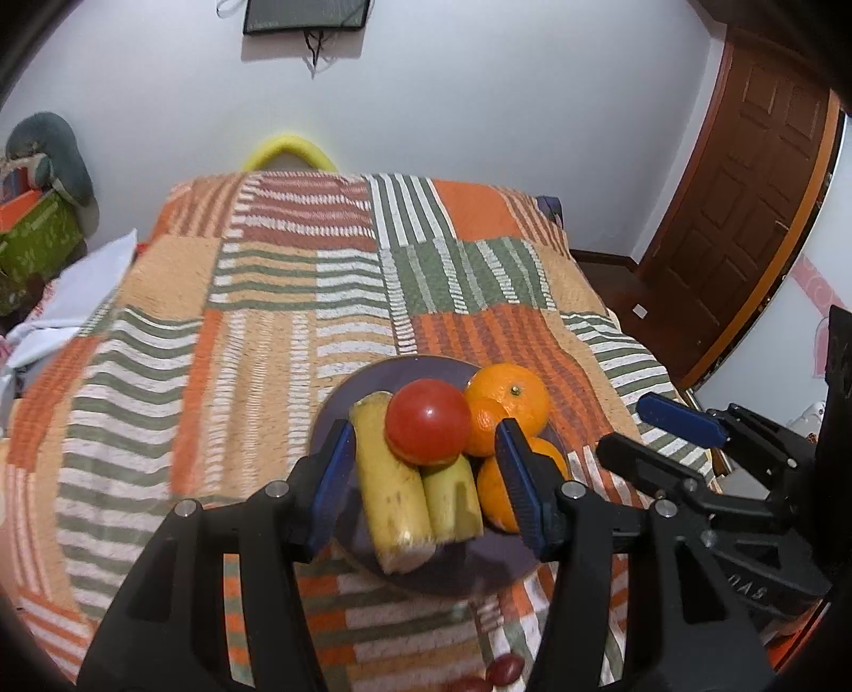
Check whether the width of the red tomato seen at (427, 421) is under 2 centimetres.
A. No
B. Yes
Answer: A
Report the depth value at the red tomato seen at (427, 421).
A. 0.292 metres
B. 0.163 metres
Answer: B
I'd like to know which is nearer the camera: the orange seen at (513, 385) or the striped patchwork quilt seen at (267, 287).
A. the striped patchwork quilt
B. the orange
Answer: B
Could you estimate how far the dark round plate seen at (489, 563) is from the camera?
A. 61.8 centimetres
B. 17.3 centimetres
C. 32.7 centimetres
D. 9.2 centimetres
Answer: B
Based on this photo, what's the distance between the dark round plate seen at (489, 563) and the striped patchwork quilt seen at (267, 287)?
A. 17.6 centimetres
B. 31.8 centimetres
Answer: B
